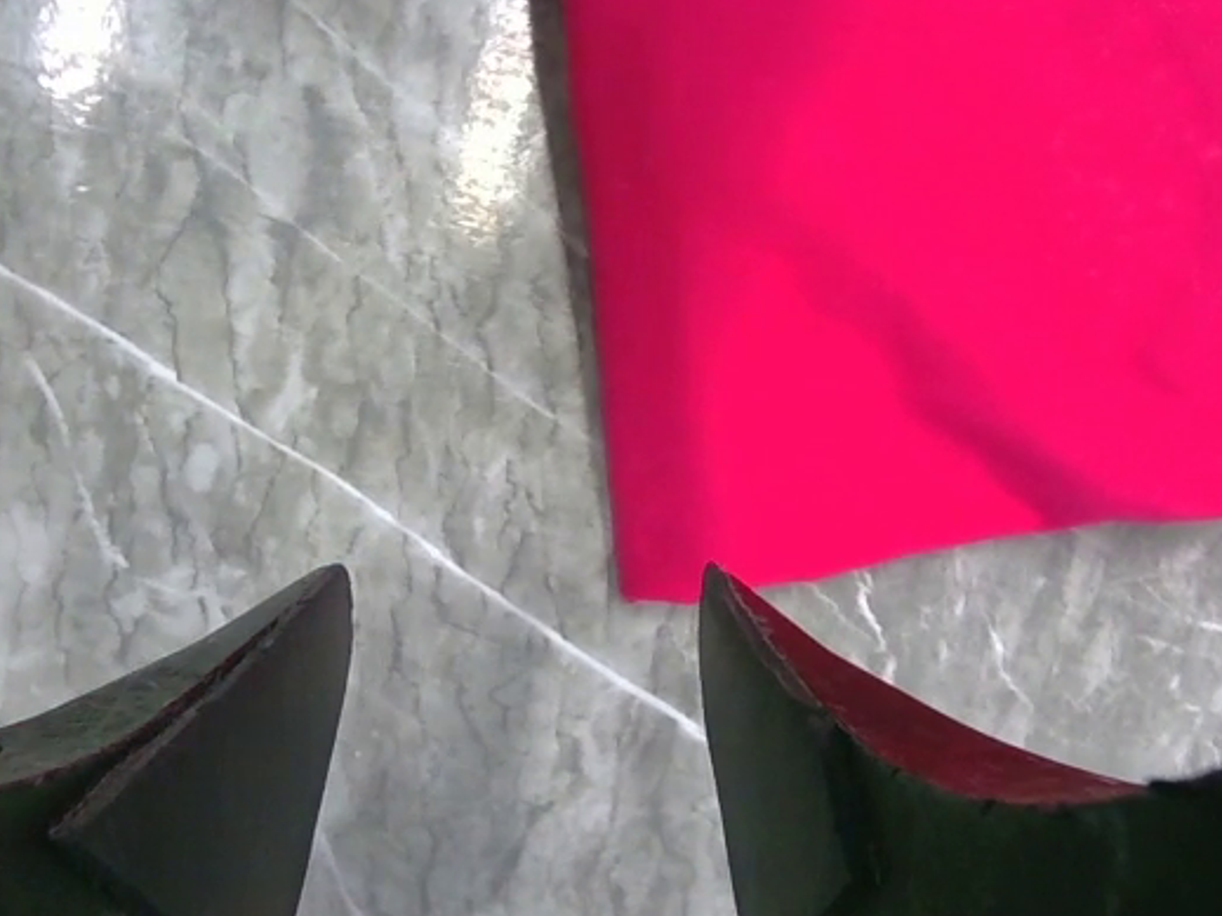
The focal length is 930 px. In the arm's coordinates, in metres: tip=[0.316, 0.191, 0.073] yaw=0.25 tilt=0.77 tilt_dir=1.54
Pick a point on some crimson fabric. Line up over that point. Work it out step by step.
Crimson fabric: pixel (940, 177)
Going straight down, the gripper lands at: (460, 521)
Offset right in the picture ≈ 0.105 m
Offset up in the picture ≈ 0.076 m
Picture right, in the arm's axes = (cos(yaw), sin(yaw)) = (cos(0.25), sin(0.25)) = (0.969, 0.247)
Picture up, in the arm's axes = (-sin(yaw), cos(yaw)) = (-0.247, 0.969)
Move = offset right · picture right + offset up · picture up = 0.105 · (0.969, 0.247) + 0.076 · (-0.247, 0.969) = (0.083, 0.100) m
Goal = tip + move = (0.316, 0.191) + (0.083, 0.100) = (0.399, 0.291) m
Length of the move = √(0.083² + 0.100²) = 0.130 m
Lined up already (within 0.02 m)? 0.130 ≥ 0.02, so no
